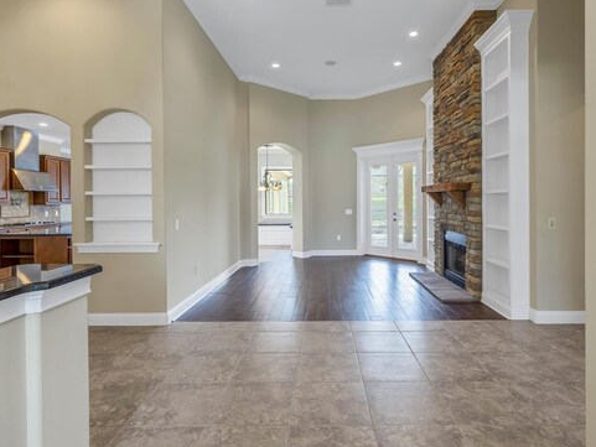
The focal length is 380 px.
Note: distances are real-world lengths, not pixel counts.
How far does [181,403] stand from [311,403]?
2.71ft

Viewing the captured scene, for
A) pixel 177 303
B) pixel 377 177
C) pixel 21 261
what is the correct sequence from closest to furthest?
pixel 177 303, pixel 21 261, pixel 377 177

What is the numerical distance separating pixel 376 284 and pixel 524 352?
2.93 metres

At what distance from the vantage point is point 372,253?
29.6 feet

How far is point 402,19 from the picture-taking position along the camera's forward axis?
5.12 meters

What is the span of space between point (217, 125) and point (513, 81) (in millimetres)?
4166

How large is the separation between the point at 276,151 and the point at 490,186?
9.07 meters

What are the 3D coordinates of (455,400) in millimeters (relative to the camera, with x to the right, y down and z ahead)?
(1005, 1129, 2316)

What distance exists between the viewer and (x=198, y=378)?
2.81 meters

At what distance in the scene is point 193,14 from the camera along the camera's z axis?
4978 millimetres

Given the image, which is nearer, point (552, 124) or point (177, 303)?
point (552, 124)

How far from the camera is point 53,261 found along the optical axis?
533cm

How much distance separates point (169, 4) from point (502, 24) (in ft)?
11.6

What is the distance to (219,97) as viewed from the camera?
6.24 metres

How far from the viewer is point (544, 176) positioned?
3.67m

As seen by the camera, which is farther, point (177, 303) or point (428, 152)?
point (428, 152)

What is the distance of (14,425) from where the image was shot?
1.33m

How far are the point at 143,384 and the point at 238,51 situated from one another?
5353mm

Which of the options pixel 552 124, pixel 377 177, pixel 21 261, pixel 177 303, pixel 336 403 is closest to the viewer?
pixel 336 403

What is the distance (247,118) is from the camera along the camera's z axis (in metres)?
7.68

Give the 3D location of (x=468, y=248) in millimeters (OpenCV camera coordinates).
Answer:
(2259, 326, 4803)

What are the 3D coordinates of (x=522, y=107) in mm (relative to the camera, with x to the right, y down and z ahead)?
(2366, -1228, 3810)

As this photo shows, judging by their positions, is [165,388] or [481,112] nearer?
[165,388]
